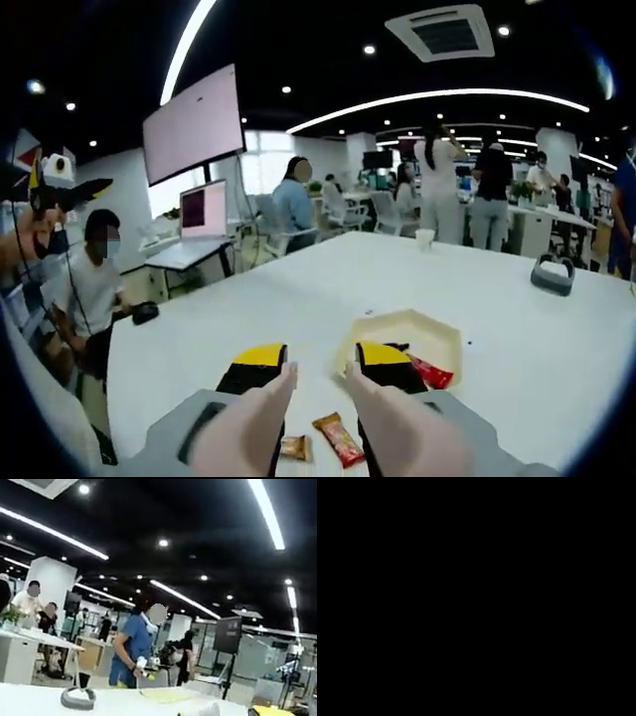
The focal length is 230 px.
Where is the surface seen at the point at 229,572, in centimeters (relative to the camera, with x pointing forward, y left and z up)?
(443.0, -143.2, 49.4)

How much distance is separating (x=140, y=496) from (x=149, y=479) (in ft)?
1.18

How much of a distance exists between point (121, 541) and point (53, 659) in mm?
2709

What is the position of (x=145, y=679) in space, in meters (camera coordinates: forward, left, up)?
(1.838, 0.089, -0.677)

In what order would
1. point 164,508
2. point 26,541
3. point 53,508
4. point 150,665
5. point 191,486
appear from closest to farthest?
point 150,665, point 191,486, point 164,508, point 53,508, point 26,541

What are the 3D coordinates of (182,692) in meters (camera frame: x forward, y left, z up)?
(1.900, -0.229, -0.819)

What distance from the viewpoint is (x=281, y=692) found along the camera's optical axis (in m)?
4.53

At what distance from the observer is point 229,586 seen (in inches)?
202.55

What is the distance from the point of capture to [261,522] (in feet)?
8.79

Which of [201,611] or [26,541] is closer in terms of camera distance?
[26,541]

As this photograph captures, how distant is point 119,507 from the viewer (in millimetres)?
3031

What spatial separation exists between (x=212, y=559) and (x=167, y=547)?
84.6 cm

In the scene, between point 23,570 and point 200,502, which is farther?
point 23,570

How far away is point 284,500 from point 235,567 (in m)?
2.15

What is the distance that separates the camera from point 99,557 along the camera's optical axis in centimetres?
507.2

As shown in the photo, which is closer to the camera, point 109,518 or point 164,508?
point 164,508

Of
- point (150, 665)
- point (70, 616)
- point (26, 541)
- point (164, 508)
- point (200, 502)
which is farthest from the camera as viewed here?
point (26, 541)

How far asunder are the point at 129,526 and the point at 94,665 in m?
2.91

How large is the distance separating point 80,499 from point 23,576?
3.70 metres

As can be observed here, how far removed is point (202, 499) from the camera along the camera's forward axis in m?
2.56

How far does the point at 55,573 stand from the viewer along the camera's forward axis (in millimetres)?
5396

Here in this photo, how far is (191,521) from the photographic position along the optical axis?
3081 millimetres

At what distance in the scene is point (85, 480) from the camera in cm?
247.1
